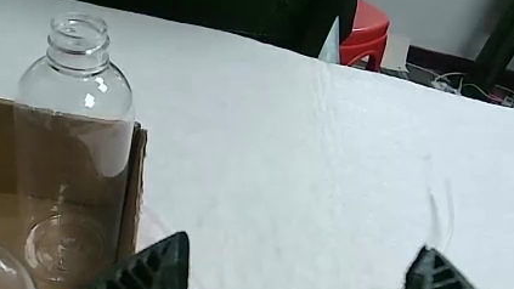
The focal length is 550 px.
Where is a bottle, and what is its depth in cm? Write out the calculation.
Pixel: (74, 97)
Opposite edges: (16, 149), (129, 149)
Apparent span = 129 - 16 = 113 px
Actual span ≈ 3.9 cm
Distance = focal length · actual span / apparent span = 550 · 3.9 / 113 = 19.0 cm
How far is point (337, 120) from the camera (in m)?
0.37
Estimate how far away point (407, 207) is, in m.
0.32
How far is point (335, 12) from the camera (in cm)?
56.1
